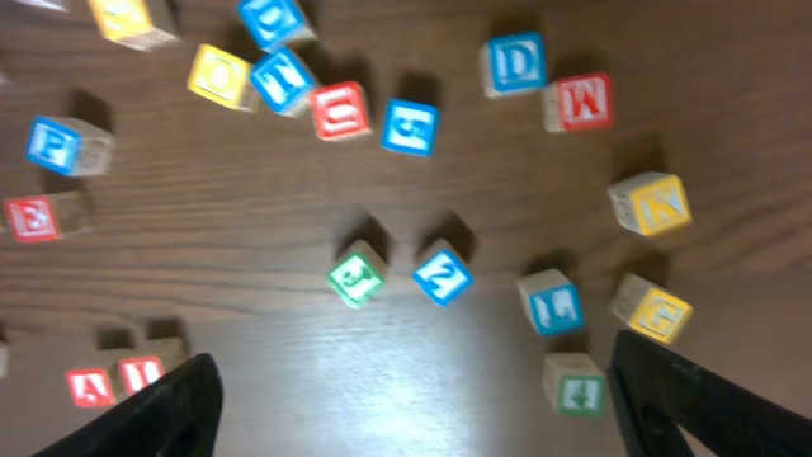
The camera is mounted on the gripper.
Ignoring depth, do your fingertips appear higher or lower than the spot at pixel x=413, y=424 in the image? higher
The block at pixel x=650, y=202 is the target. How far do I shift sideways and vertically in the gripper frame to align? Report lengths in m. 0.153 m right and 0.021 m down
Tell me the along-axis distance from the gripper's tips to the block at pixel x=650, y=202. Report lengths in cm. 16.6 cm
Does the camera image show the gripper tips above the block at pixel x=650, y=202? no
